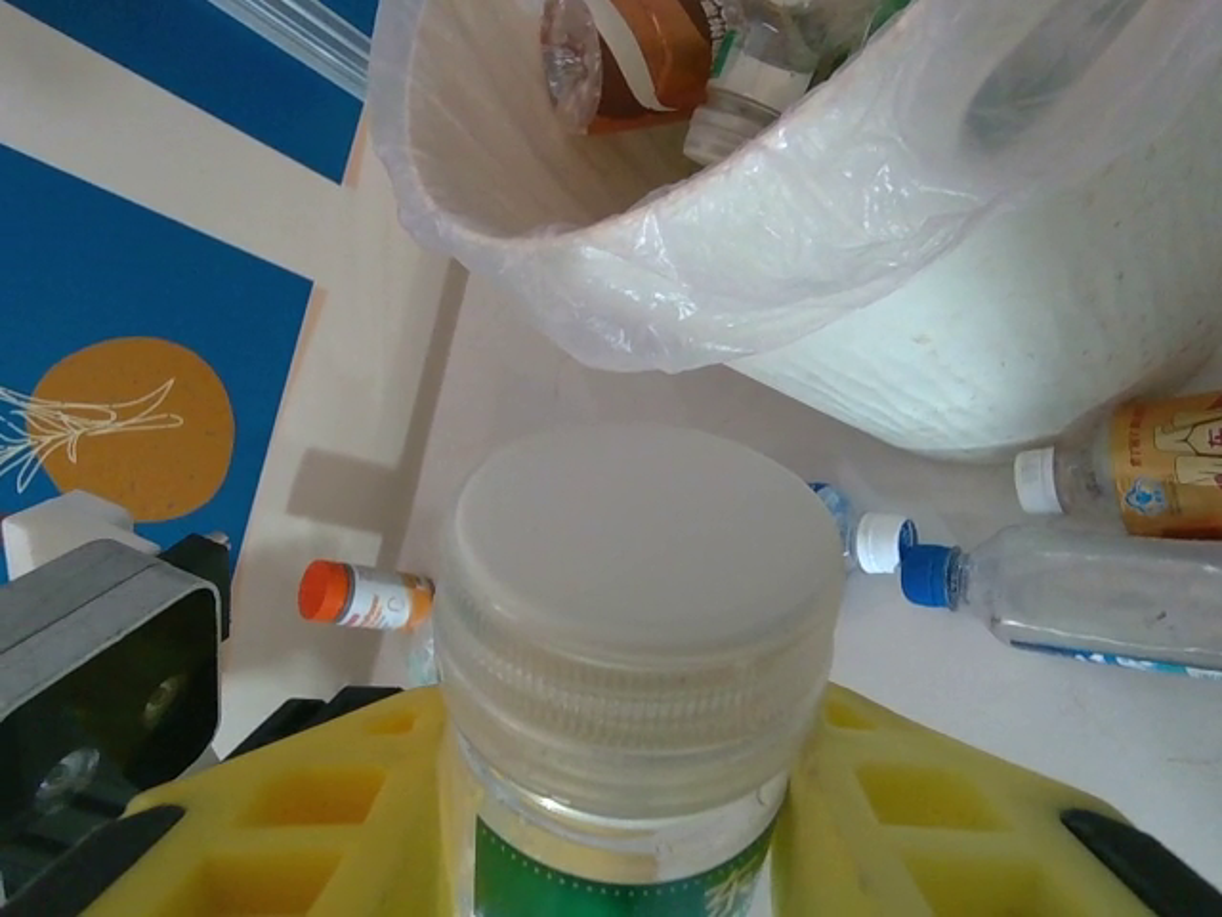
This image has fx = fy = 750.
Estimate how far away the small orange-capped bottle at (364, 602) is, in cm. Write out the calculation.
Physical size ≈ 4.8 cm
Endpoints: (360, 627), (370, 570)
Apparent size = √((370 − 360)² + (627 − 570)²) = 58 px
Distance = focal length × physical size ÷ apparent size = 750 × 4.8 ÷ 58 = 62.1 cm
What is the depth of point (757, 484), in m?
0.080
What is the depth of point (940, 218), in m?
0.166
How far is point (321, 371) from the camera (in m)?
0.764
